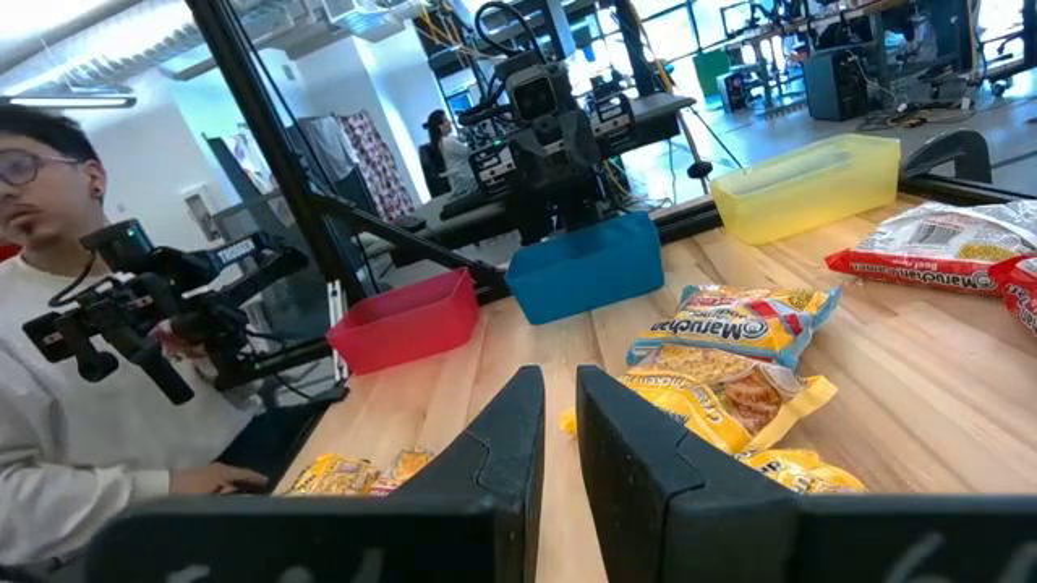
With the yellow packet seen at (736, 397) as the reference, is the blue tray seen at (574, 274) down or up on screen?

up

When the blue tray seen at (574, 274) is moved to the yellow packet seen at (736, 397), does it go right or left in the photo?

right

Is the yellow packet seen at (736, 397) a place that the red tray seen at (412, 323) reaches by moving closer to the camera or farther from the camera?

closer

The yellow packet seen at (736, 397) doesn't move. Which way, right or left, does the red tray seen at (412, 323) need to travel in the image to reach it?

right

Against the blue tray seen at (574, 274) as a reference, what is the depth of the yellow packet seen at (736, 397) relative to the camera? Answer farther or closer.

closer

